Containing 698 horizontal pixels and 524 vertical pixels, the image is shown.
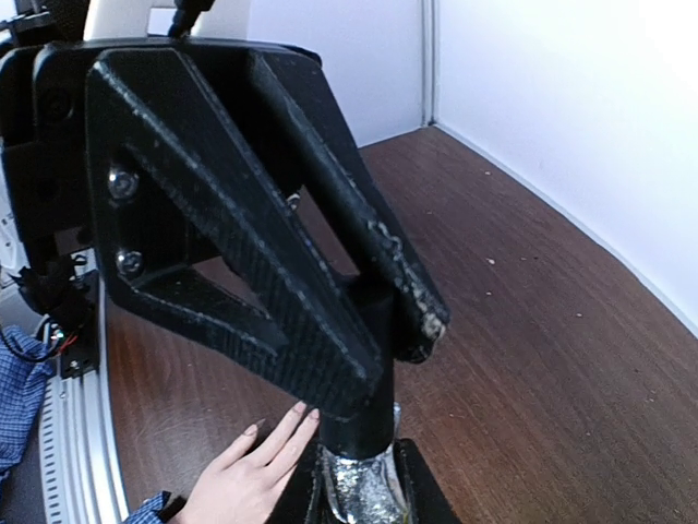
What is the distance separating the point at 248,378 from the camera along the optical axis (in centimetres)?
38.7

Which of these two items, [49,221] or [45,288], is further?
[45,288]

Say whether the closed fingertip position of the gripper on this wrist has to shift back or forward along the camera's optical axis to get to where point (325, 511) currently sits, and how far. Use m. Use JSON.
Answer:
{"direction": "back", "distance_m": 0.031}

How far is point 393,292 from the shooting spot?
6.4 cm

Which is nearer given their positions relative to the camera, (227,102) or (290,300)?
(290,300)

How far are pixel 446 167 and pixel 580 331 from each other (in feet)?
1.215

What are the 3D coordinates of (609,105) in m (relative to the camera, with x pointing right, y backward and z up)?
(0.358, -0.403, 0.216)

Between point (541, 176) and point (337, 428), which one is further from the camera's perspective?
point (541, 176)

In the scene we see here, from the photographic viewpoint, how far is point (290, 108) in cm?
7.2

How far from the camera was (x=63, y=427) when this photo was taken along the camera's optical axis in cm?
33.5

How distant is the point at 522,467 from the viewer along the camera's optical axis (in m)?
0.292

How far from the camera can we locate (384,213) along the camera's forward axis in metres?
0.069

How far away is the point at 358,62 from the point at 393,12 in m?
0.127

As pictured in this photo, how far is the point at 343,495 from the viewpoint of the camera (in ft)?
0.215

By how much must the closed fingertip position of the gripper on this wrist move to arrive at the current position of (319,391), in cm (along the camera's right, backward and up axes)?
(-0.7, 3.4, 3.3)

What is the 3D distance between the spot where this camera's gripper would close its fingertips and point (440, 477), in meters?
0.266

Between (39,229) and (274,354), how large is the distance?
7.5cm

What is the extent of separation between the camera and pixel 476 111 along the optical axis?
2.182ft

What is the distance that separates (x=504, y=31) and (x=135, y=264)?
651mm

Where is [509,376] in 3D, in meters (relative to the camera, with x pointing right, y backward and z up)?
(0.168, -0.362, -0.126)

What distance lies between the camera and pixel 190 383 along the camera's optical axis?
38.4 cm

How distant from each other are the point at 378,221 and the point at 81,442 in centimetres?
47.8

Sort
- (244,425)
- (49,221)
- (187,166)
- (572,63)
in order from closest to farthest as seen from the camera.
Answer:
(187,166) < (49,221) < (244,425) < (572,63)

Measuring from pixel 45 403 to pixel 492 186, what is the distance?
0.767m

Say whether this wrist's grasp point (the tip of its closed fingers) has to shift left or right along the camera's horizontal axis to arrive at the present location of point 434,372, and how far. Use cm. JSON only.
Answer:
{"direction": "right", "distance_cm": 8.4}

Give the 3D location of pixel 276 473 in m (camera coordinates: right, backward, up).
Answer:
(-0.070, -0.291, -0.193)

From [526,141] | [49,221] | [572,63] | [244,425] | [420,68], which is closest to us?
[49,221]
